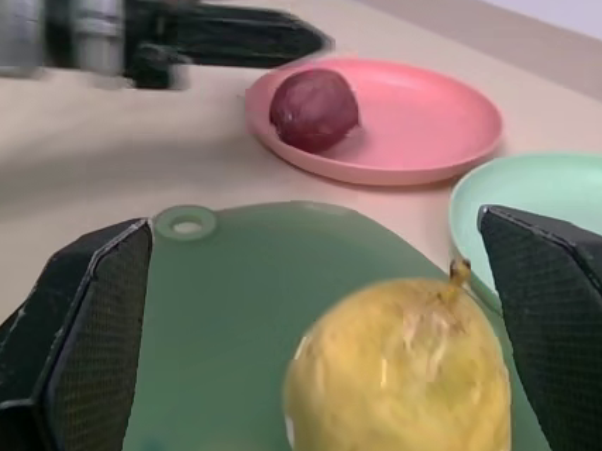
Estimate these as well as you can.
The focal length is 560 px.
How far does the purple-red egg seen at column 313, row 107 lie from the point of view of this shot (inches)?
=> 15.1 in or so.
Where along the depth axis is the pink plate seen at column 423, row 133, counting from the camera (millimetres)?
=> It's roughly 426 mm from the lens.
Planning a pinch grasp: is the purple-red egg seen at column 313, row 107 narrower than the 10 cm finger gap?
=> yes
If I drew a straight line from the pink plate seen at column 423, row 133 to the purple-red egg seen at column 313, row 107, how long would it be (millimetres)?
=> Straight line: 99 mm.
